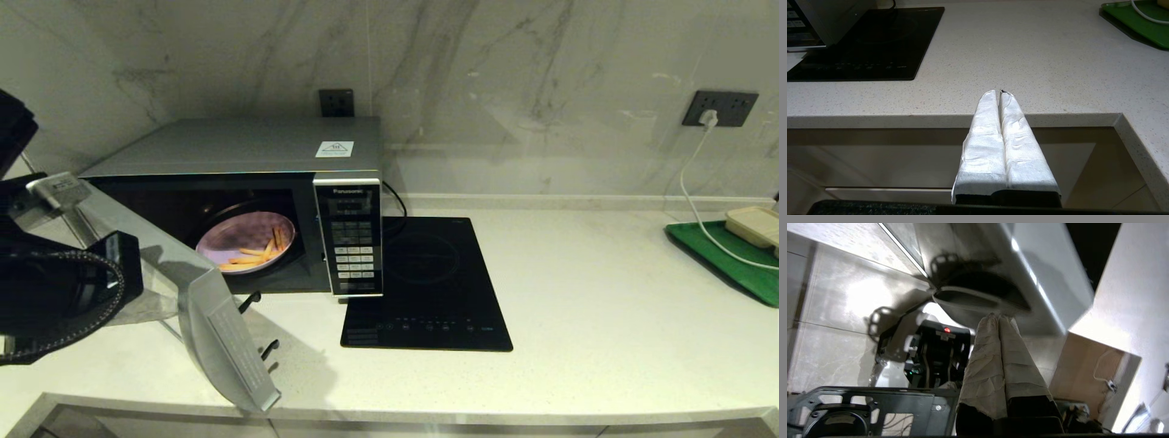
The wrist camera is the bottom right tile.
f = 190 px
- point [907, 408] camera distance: 0.404 meters.
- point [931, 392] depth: 0.427 meters.
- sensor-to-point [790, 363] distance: 0.961 meters.
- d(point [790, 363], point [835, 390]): 0.926 meters.
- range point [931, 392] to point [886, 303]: 0.782 meters.
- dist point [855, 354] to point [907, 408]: 0.847 meters.
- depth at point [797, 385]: 0.999 meters.
